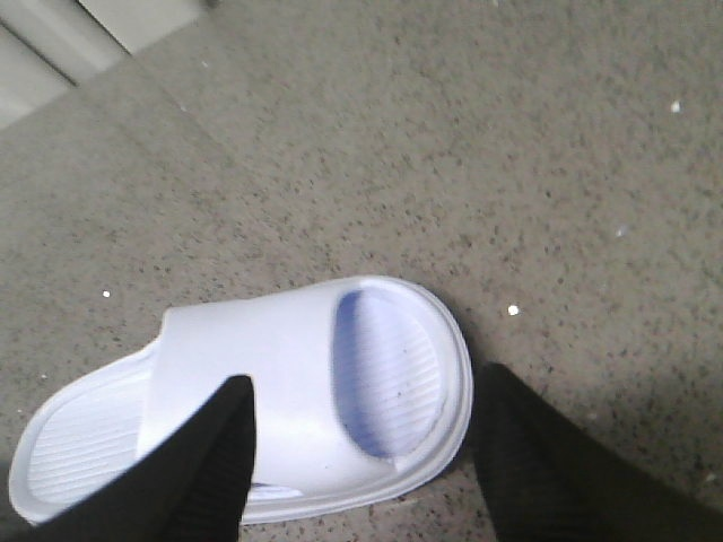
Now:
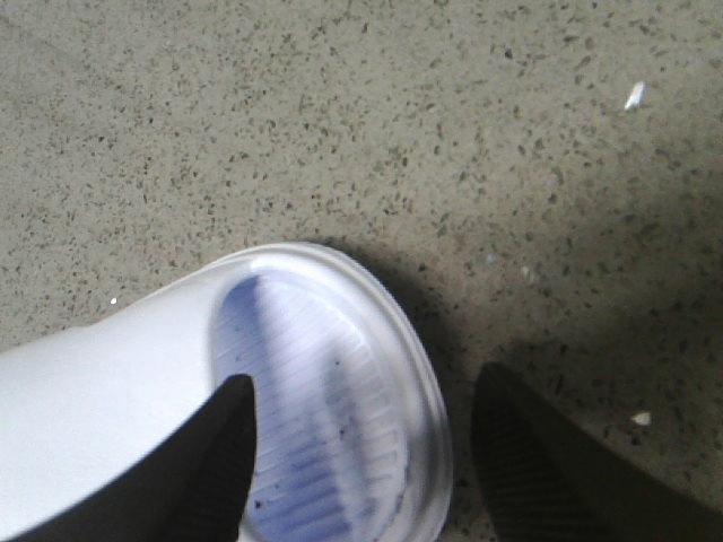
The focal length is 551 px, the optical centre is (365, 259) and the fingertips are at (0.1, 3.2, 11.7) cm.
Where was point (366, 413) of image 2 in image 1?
[419, 380]
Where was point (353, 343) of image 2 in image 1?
[420, 338]
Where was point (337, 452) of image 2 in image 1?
[394, 404]
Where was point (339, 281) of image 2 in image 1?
[419, 298]
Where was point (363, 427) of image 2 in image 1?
[416, 388]
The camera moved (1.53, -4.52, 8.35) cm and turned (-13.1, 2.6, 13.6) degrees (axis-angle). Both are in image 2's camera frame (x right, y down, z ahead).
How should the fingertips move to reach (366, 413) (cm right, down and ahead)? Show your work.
Same point in image 1: (419, 380)
Lens distortion: small
Without the rotation = (419, 380) rotated by (13.1, -2.6, -13.6) degrees = (405, 240)
Disparity in y = 240 − 413 = -173 px
Pixels from centre = 240 − 259 = -19 px
Depth = (focal length × move down − pixels from centre × move ahead) ÷ disparity = (551 × (-4.52) − (-19) × 8.35) ÷ (-173) = (-2490.52 − (-158.65)) ÷ (-173) = -2331.87 ÷ (-173) = 13.5 cm
Right of the camera = (x − centre x) × depth ÷ focal length = (366 − 365) × 13.5 ÷ 551 = 0.0 cm
Down from the camera = (y − centre y) × depth ÷ focal length = (413 − 259) × 13.5 ÷ 551 = 3.8 cm
Offset = (right, down, depth) − fingertips = (0.0, 3.8, 13.5) − (0.1, 3.2, 11.7) = (-0.1, 0.6, 1.8) cm
Between the fingers? maybe
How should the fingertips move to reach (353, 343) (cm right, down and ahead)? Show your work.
Same point in image 1: (420, 338)
Lens distortion: small
Without the rotation = (420, 338) rotated by (13.1, -2.6, -13.6) degrees = (397, 200)
Disparity in y = 200 − 343 = -143 px
Pixels from centre = 200 − 259 = -59 px
Depth = (focal length × move down − pixels from centre × move ahead) ÷ disparity = (551 × (-4.52) − (-59) × 8.35) ÷ (-143) = (-2490.52 − (-492.65)) ÷ (-143) = -1997.87 ÷ (-143) = 14.0 cm
Right of the camera = (x − centre x) × depth ÷ focal length = (353 − 365) × 14.0 ÷ 551 = -0.3 cm
Down from the camera = (y − centre y) × depth ÷ focal length = (343 − 259) × 14.0 ÷ 551 = 2.1 cm
Offset = (right, down, depth) − fingertips = (-0.3, 2.1, 14.0) − (0.1, 3.2, 11.7) = (-0.4, -1.1, 2.3) cm
Between the fingers? no
